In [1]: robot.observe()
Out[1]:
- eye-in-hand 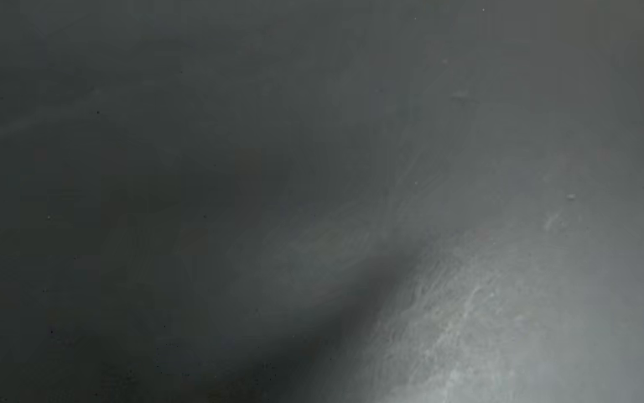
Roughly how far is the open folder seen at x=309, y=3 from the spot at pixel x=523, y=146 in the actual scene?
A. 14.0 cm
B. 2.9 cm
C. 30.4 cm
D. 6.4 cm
D
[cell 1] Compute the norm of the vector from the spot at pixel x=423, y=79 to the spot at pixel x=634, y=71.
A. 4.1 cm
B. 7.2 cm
B
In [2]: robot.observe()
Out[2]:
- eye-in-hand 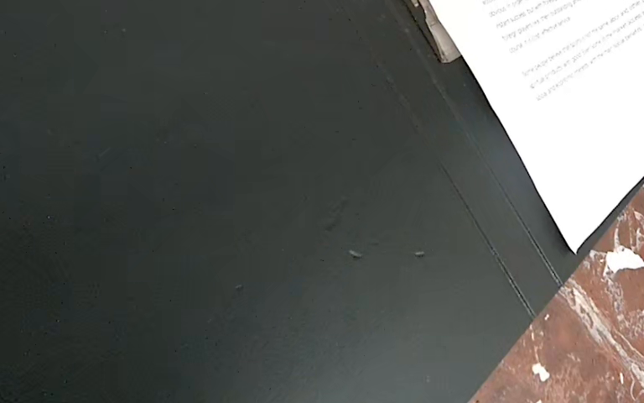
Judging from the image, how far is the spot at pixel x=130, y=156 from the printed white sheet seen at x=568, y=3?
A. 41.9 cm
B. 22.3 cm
B
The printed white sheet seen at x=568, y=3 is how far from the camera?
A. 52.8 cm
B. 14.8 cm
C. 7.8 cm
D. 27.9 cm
D
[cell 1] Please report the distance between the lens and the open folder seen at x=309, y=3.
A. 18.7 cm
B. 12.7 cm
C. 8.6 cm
B
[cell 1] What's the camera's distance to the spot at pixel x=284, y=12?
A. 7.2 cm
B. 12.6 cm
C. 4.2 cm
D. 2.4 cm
B
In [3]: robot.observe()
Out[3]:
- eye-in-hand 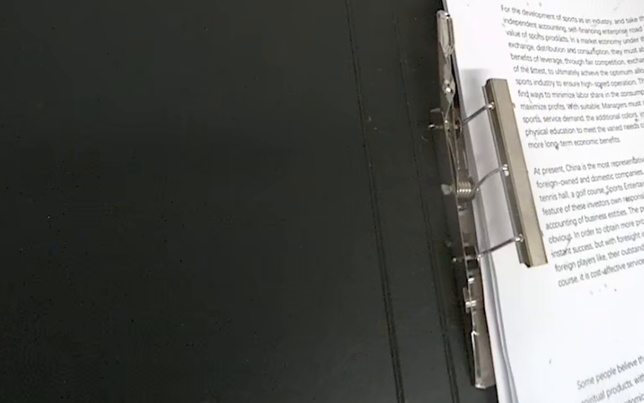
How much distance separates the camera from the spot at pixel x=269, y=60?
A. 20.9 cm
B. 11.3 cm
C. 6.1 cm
A
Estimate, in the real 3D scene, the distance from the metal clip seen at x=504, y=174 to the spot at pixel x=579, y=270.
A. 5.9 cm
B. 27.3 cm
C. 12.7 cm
A
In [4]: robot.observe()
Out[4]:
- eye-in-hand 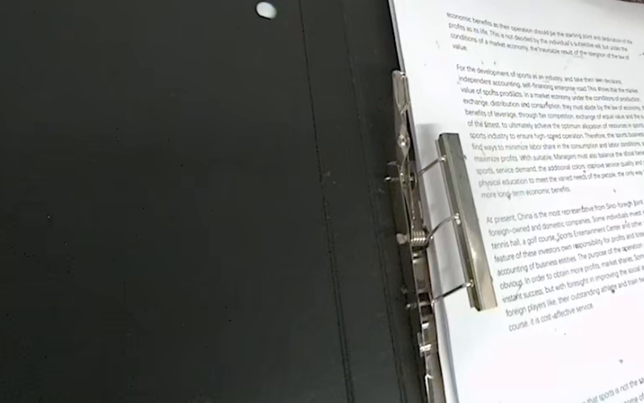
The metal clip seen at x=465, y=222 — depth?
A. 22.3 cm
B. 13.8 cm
A
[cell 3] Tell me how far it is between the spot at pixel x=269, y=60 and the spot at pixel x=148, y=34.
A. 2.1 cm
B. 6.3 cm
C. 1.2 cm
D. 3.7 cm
D
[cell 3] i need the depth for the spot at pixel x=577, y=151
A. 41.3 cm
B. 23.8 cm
B
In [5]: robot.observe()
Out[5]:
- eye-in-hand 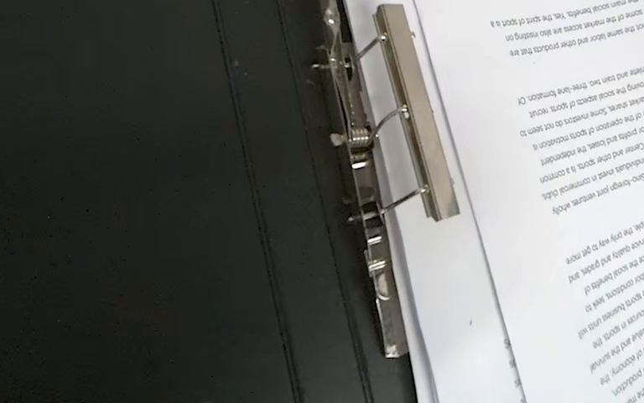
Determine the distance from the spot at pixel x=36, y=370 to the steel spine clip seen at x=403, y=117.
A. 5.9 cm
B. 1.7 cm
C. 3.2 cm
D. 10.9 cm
D
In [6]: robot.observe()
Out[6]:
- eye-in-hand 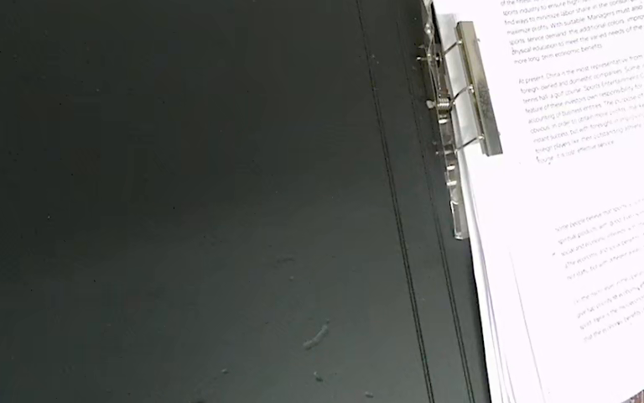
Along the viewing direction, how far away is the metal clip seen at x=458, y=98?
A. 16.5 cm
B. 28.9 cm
B
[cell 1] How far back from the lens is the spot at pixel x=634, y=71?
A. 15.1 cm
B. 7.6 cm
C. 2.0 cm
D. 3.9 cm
A
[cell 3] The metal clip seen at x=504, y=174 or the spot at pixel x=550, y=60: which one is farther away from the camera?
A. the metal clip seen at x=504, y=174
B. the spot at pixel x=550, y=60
B
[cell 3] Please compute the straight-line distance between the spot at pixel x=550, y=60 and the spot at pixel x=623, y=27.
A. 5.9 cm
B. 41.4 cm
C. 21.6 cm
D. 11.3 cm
A
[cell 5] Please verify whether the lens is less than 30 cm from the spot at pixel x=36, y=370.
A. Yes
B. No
A
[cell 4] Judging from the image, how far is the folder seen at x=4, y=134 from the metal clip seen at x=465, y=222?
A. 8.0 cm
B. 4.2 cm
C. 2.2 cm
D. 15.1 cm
D
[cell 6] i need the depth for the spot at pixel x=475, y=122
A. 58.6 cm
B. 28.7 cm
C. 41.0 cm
B
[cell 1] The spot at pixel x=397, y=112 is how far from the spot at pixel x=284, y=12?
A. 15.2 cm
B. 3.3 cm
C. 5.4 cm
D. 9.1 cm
B
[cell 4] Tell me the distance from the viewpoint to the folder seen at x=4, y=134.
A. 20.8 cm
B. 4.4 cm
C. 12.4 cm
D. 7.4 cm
A
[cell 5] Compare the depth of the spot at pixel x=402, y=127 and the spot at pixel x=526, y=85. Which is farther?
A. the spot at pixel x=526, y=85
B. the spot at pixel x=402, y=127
A
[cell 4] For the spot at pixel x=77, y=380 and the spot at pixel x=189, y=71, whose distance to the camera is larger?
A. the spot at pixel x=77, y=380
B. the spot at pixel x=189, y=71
B
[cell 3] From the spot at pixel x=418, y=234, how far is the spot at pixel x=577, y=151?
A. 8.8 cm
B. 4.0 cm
A
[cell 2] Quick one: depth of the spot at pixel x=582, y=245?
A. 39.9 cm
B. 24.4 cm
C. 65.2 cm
B
